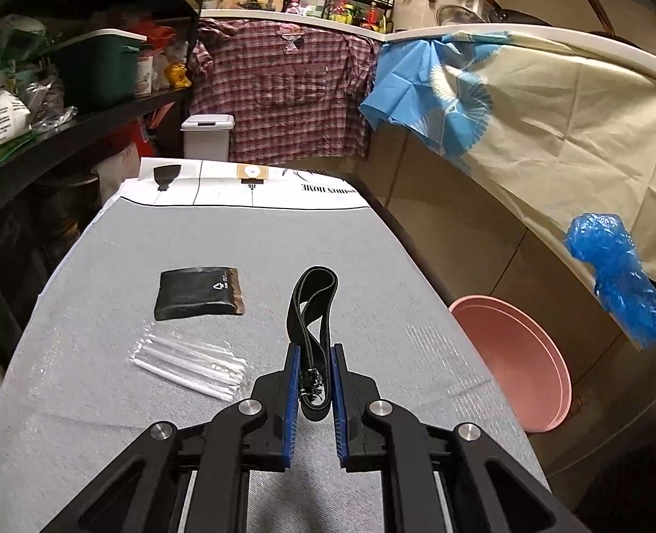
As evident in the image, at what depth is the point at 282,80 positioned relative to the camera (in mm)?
1019

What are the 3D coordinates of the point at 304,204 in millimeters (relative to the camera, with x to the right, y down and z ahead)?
(-38, -104, 474)

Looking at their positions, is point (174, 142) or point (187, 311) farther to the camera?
point (174, 142)

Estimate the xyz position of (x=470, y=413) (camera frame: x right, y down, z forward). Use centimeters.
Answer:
(12.5, 12.5, 20.5)

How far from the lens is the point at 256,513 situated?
0.404 feet

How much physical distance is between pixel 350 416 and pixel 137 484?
2.28 inches

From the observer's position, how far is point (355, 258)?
0.37m

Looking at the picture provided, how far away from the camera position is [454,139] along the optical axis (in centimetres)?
62.0

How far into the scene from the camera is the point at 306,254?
0.36 metres

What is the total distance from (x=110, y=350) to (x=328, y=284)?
0.20 metres

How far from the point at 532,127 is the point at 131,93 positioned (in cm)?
87.6

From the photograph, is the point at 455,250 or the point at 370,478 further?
the point at 455,250

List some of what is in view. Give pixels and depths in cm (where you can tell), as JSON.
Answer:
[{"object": "black strap", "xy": [312, 303], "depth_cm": 13.7}, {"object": "grey table", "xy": [82, 420]}]

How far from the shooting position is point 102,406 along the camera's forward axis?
0.476 feet

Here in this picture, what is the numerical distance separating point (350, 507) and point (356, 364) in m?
0.12

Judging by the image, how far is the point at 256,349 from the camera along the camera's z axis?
231 mm

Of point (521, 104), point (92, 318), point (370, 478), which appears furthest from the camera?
point (521, 104)

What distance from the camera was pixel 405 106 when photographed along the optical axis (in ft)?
2.70
